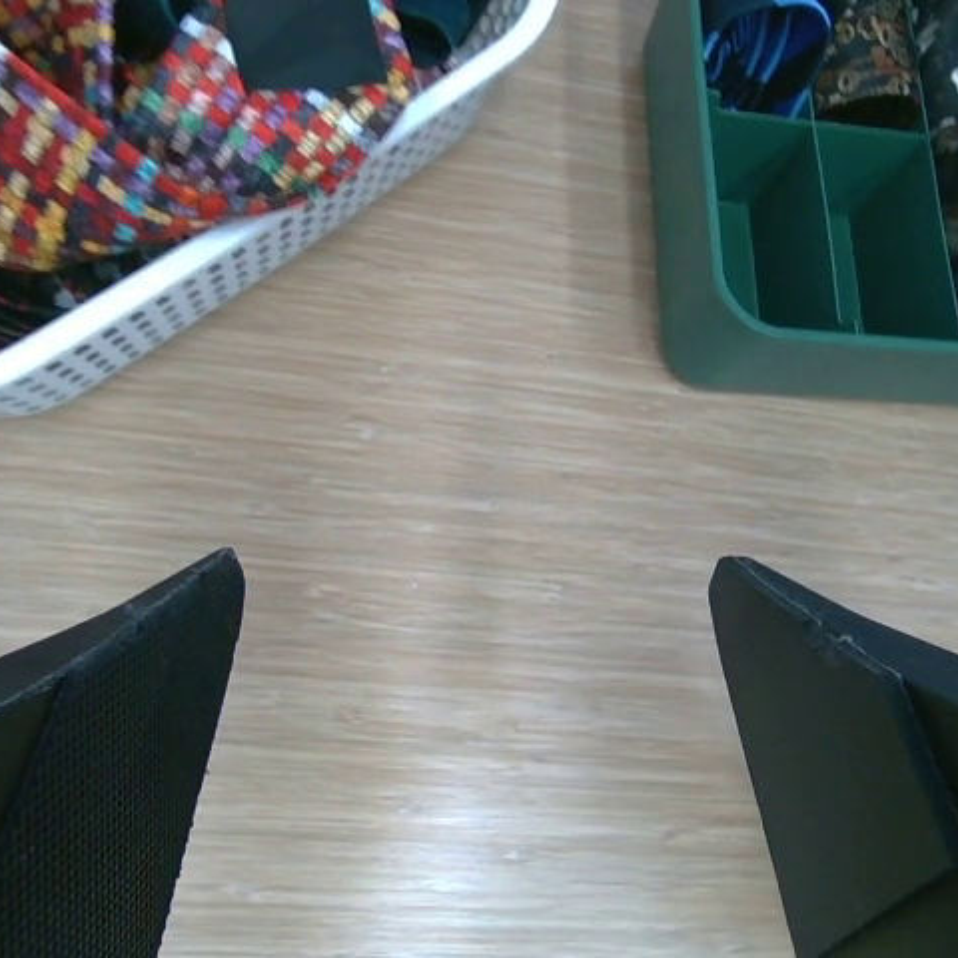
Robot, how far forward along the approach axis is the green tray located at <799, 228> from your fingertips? Around 9.6in forward.
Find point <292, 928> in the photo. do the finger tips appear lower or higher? The finger tips are higher in the photo.
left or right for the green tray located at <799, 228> Right for the green tray located at <799, 228>.
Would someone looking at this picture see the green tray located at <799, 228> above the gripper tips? Yes.
